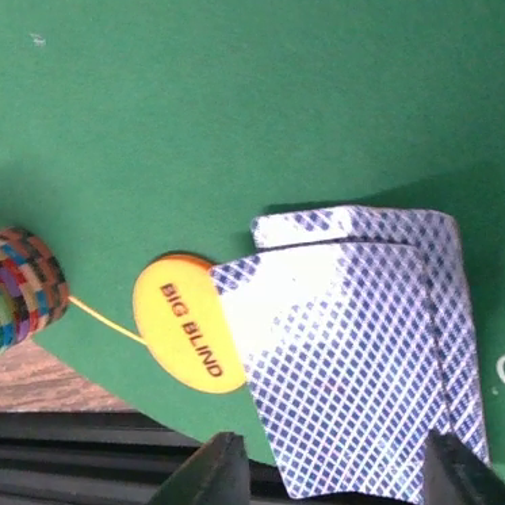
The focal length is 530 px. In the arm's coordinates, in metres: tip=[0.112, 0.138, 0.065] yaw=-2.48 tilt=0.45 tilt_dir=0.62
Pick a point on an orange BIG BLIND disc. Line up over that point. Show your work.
Orange BIG BLIND disc: pixel (179, 325)
Going straight down, the gripper lands at: (409, 354)
Offset right in the picture ~ -0.079 m
Offset up in the picture ~ -0.014 m (measured in the arm's xy plane; from this camera angle, the point appears above the landing spot)
Picture right, in the arm's axes = (cos(yaw), sin(yaw)) = (cos(-2.48), sin(-2.48)) = (-0.789, -0.614)
Picture up, in the arm's axes = (-sin(yaw), cos(yaw)) = (0.614, -0.789)
Move = offset right * picture right + offset up * picture up = -0.079 * (-0.789, -0.614) + (-0.014) * (0.614, -0.789) = (0.054, 0.060) m
Goal = tip + move = (0.112, 0.138) + (0.054, 0.060) = (0.166, 0.198) m
Distance to move = sqrt(0.054**2 + 0.060**2) = 0.081 m
Lined up to begin with (within 0.02 m)? 0.081 >= 0.02, so no
